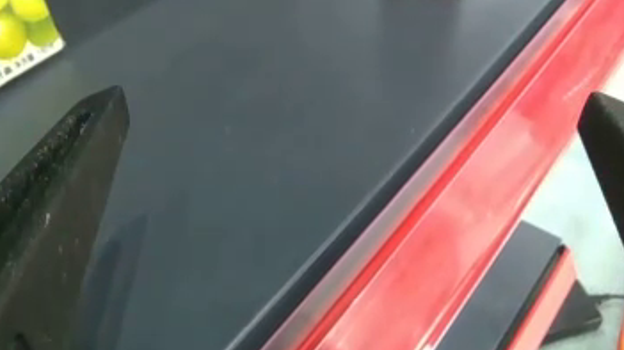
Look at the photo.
Work out how far the spot at (70, 160) is from the camera's viewpoint. In centimeters, please. No need to be exact. Say it as you would aloud. -> Ten centimetres
Give me the direct distance from the spot at (315, 221) to the spot at (70, 160). In centimeters, please. No need to be exact. Say it as you would aloud. -> Eight centimetres
What's the 3D distance the spot at (488, 39) to the spot at (402, 334)? In centimeters, please. No need to be exact. Say it as you would aloud. -> Twelve centimetres
Find the distance between the spot at (208, 50) and the spot at (424, 25). In centimeters, please. No need to be exact. Say it as you would aloud. -> Nine centimetres
From this vantage point, how far off is the spot at (424, 25)? In centimeters, please. No need to be exact. Say it as you would aloud. -> Twenty-three centimetres
depth from camera for the spot at (208, 50)
In centimeters, please. No need to be exact. Say it as you would aloud. -> Twenty-three centimetres
i need the depth for the spot at (488, 39)
In centimeters, please. No need to be exact. Say it as you would aloud. -> Twenty-two centimetres
From where this photo was taken, how far away is the spot at (470, 91)? In centimeters, please. No need to be exact. Say it as you would aloud. -> Twenty centimetres
